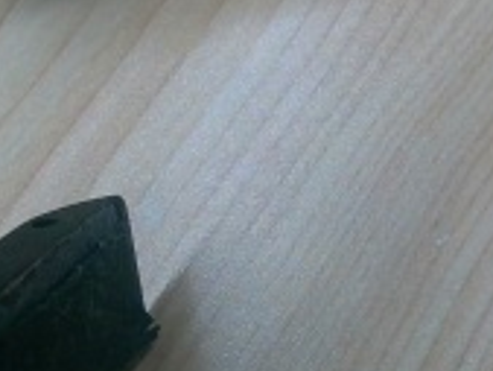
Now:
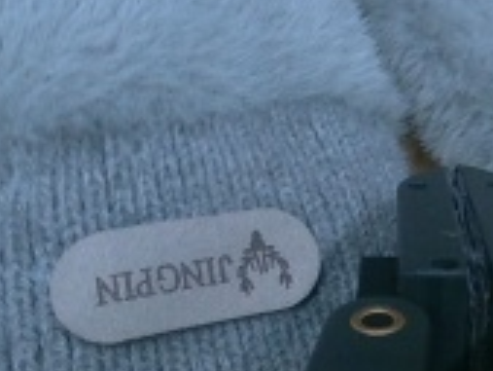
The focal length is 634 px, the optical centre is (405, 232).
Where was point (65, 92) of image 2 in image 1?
out of view
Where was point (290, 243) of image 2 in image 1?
out of view
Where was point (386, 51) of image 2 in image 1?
out of view
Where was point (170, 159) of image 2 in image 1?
out of view
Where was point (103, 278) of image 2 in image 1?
out of view
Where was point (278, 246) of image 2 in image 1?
out of view
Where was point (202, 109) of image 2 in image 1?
out of view
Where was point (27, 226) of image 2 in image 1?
out of view
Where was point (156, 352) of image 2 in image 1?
out of view
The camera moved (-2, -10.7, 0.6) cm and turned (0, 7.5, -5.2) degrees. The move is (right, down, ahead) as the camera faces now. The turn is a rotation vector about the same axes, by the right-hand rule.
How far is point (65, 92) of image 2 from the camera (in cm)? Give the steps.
In image 1: out of view, so can't triangulate
Depth ≈ 9.9 cm
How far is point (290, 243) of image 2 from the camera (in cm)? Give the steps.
In image 1: out of view, so can't triangulate
Depth ≈ 9.6 cm
